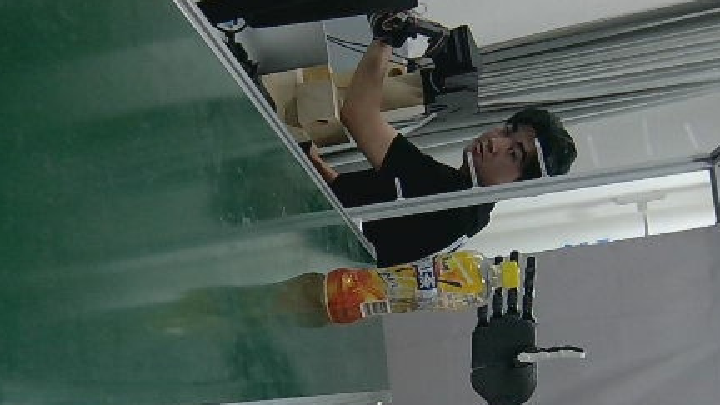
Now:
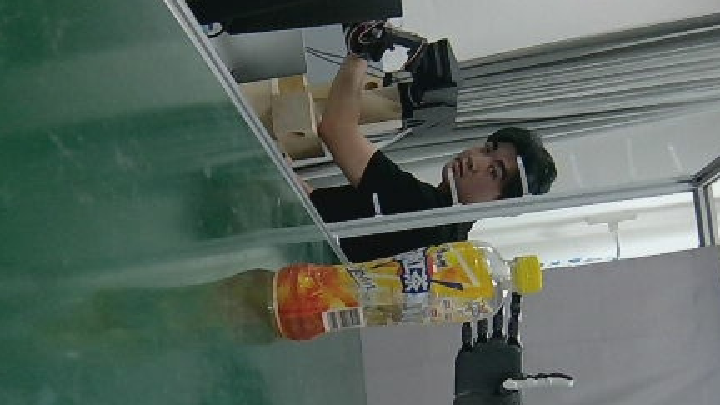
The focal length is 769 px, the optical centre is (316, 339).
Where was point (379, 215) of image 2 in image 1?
[400, 199]
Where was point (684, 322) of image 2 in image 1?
[699, 297]
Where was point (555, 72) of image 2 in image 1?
[579, 53]
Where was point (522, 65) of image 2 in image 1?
[546, 47]
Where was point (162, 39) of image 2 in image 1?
[185, 48]
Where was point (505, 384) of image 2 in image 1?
[520, 357]
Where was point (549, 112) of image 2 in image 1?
[568, 95]
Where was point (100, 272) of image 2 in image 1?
[138, 242]
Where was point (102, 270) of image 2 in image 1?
[139, 241]
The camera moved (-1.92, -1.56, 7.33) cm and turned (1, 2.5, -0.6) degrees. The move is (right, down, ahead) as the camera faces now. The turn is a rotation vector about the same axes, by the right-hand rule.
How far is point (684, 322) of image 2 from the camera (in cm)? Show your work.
Match in image 1: (699, 297)
Lens distortion: small
Corrected for the turn = (699, 297) rotated by (-1, -2.5, 0.6) degrees = (658, 315)
Parallax in x = 658 − 684 = -26 px
Pixels from centre = 658 − 316 = 342 px
Depth = (focal length × move right − pixels from centre × move ahead) / parallax = (769 × (-1.92) − 342 × 7.33) / (-26) = (-1476.48 − 2506.86) / (-26) = -3983.34 / (-26) = 153.2 cm
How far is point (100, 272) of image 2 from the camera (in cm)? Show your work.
Match in image 1: (138, 242)
Lens distortion: small
Corrected for the turn = (138, 242) rotated by (-1, -2.5, 0.6) degrees = (104, 253)
Parallax in y = 253 − 272 = -19 px
Pixels from centre = 253 − 339 = -86 px
Depth = (focal length × move down − pixels from centre × move ahead) / parallax = (769 × (-1.56) − (-86) × 7.33) / (-19) = (-1199.64 − (-630.38)) / (-19) = -569.26 / (-19) = 30.0 cm
